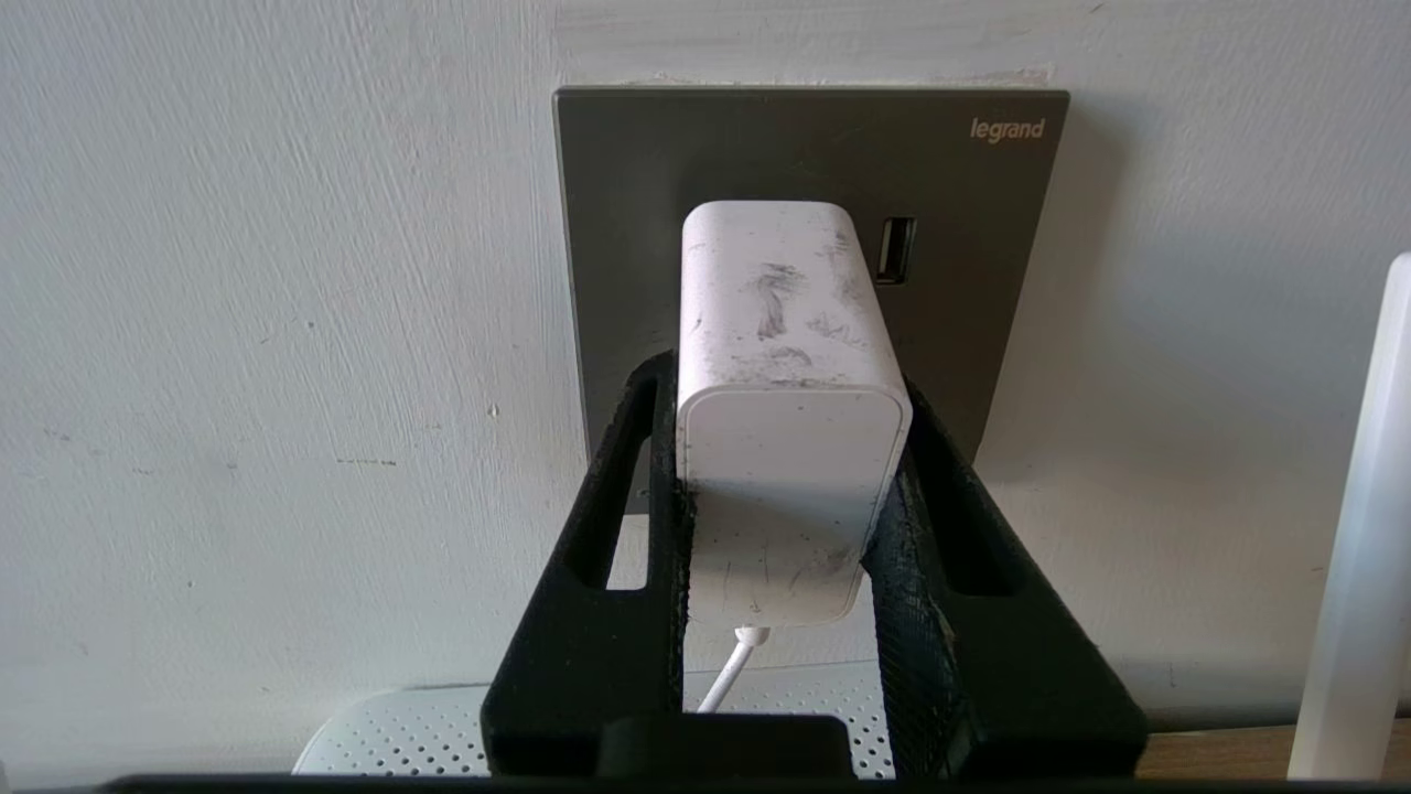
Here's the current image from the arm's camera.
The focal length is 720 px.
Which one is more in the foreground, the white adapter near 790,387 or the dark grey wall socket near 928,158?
the white adapter

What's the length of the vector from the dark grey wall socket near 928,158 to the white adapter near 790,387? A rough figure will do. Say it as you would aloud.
sixty-three millimetres

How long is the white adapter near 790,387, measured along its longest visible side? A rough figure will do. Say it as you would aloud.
seventy-two millimetres

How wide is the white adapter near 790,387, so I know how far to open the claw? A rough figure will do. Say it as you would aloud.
thirty millimetres

